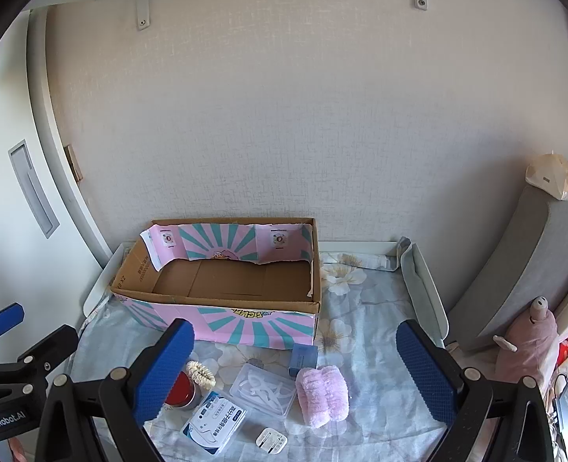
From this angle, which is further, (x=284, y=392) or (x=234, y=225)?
(x=234, y=225)

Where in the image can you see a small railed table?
[431,291]

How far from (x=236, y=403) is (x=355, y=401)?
14.6cm

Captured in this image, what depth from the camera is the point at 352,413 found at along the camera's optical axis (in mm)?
212

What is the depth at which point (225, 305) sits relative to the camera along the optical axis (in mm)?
263

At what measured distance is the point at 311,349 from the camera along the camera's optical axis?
289mm

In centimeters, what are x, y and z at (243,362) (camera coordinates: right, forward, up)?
(-5.6, 28.8, -17.5)

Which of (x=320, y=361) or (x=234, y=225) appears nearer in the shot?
(x=320, y=361)

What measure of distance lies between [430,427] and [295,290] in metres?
0.293

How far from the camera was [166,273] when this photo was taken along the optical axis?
430mm

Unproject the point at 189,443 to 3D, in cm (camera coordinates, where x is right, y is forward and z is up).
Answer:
(-12.1, 19.1, -25.6)

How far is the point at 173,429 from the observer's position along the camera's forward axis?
0.205m

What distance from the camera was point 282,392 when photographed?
0.812ft

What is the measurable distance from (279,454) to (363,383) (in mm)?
135

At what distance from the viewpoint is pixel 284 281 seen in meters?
0.401

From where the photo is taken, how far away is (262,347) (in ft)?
1.006

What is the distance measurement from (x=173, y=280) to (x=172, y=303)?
0.156 metres
